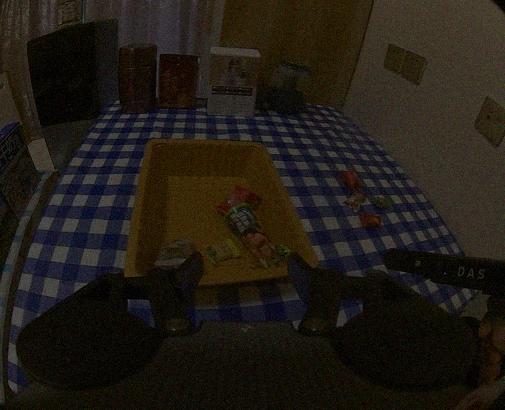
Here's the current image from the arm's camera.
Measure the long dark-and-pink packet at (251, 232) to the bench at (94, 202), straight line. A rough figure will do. 267 mm
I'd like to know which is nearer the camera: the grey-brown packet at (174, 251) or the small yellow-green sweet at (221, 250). The grey-brown packet
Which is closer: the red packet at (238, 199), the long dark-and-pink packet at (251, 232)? The long dark-and-pink packet
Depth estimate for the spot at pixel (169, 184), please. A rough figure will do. 401 mm
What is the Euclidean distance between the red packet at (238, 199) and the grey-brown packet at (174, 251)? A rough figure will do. 139 mm
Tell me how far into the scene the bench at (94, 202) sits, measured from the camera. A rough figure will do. 339 mm
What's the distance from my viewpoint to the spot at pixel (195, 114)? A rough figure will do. 618 mm
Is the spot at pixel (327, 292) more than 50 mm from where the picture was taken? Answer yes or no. Yes
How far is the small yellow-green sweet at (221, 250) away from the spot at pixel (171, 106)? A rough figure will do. 489 mm
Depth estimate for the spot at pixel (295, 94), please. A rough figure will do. 639 mm
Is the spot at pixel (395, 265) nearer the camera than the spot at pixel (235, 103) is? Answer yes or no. Yes
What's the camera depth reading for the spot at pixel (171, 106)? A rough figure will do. 616 mm
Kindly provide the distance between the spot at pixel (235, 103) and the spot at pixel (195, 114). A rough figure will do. 115 mm
